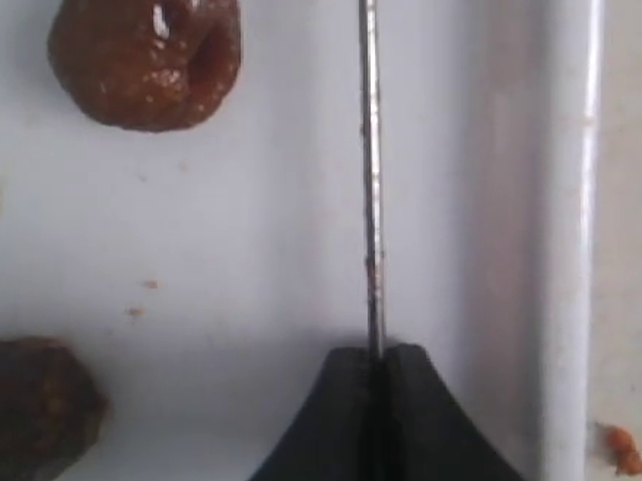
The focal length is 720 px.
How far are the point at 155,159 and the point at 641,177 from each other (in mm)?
79

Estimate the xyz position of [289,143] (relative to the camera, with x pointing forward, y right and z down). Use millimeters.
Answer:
(118, -5, -16)

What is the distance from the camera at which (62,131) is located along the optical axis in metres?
0.125

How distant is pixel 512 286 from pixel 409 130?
3.0 centimetres

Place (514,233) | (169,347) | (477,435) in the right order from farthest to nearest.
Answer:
(169,347) → (514,233) → (477,435)

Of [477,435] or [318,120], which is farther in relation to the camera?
[318,120]

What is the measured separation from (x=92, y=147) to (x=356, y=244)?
0.048 m

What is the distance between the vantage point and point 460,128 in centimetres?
11.1

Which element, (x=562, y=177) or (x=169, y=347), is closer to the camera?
(x=562, y=177)

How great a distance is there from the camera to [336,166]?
4.61 inches

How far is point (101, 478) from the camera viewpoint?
14.3 centimetres

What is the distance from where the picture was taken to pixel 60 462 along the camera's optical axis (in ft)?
0.419

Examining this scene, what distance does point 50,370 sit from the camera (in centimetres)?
12.7

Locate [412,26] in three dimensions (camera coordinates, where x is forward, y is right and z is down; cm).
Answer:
(10.9, 1.4, -3.3)

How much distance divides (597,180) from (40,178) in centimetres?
9.3

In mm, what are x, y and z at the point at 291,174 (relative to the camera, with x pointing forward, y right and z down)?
(119, -5, -11)

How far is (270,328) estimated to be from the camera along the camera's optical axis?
12.8 cm

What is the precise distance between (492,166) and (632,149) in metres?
0.022

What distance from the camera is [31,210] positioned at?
130 millimetres

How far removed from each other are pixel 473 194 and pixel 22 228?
0.079 m

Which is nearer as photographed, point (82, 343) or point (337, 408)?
point (337, 408)

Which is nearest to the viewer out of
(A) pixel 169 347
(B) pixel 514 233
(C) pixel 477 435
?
(C) pixel 477 435

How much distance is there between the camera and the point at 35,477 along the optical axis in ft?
0.412
